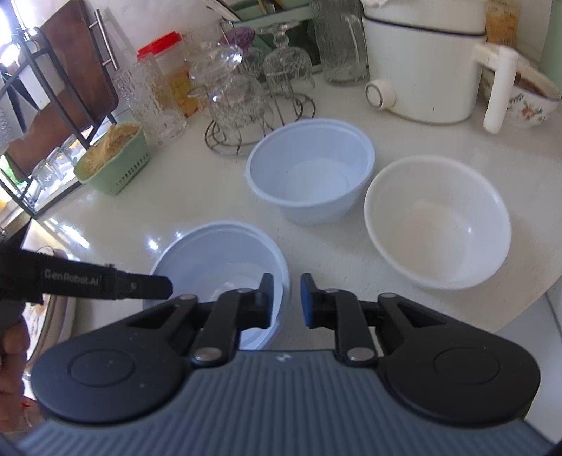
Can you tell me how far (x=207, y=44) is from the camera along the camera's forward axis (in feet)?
1.11

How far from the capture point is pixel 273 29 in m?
0.28

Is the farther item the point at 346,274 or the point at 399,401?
the point at 346,274

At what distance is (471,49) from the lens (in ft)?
0.60

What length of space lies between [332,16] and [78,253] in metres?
0.51

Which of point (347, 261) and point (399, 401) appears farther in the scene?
point (347, 261)

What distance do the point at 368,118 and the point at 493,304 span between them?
0.882 ft

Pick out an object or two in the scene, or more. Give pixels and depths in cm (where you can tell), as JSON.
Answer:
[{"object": "white bowl", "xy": [437, 221], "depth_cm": 20.6}, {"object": "red-lidded jar", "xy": [169, 70], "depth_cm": 37.1}, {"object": "floral bowl", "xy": [530, 102]}, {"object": "dark rack", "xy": [50, 84]}]

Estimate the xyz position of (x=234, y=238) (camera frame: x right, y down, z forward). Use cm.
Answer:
(-3.6, 1.5, 18.4)

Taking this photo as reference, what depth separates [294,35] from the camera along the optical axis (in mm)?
369

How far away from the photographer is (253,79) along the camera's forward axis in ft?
0.82

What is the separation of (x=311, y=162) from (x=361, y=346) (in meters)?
0.25

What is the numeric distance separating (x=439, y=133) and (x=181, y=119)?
39.4 cm

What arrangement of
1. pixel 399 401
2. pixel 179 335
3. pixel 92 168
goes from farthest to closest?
pixel 92 168
pixel 179 335
pixel 399 401

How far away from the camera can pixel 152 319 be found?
73 mm

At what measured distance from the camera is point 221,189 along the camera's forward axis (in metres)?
0.30

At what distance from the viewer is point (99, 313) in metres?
0.23

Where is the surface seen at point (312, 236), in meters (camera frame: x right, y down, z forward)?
(0.025, 0.017, 0.230)
